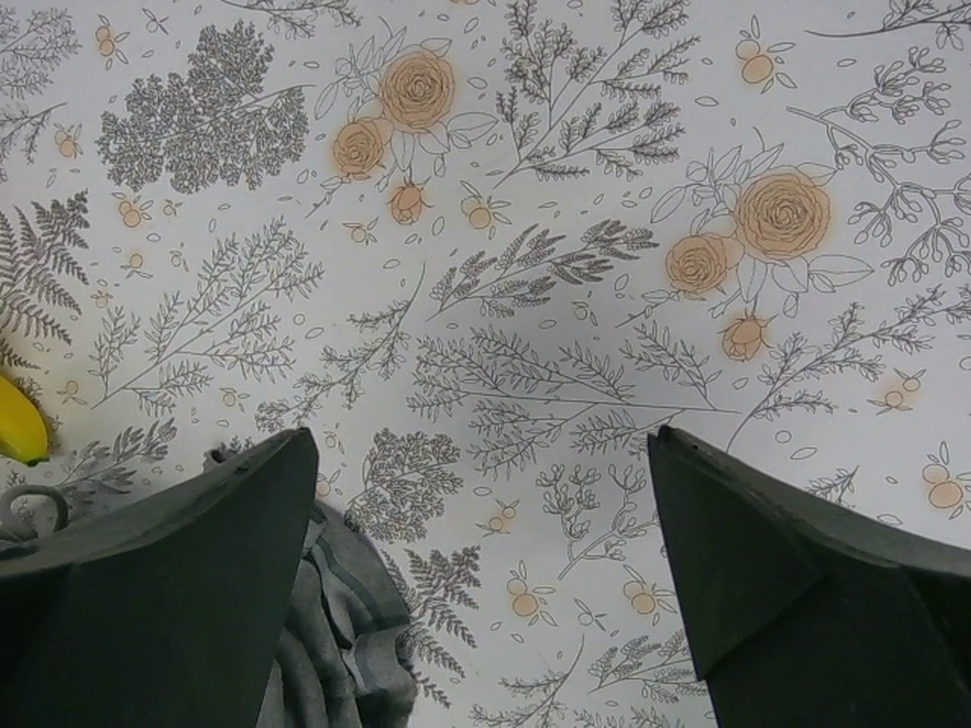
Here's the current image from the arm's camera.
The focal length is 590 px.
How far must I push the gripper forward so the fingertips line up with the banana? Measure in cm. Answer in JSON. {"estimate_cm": 10.9}
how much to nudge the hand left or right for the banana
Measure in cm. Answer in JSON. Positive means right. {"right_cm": -26.6}
